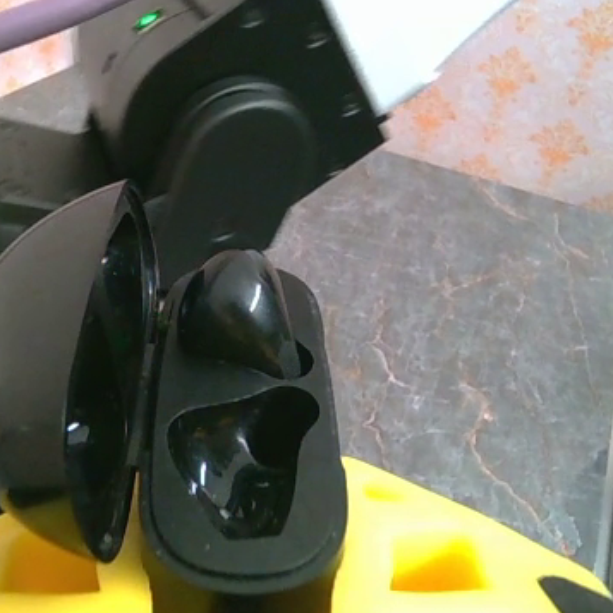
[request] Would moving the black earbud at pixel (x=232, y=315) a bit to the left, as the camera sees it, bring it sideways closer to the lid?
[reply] Yes
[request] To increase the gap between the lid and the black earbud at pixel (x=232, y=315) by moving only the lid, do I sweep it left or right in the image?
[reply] Left
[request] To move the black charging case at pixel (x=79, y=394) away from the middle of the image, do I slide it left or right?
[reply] Left
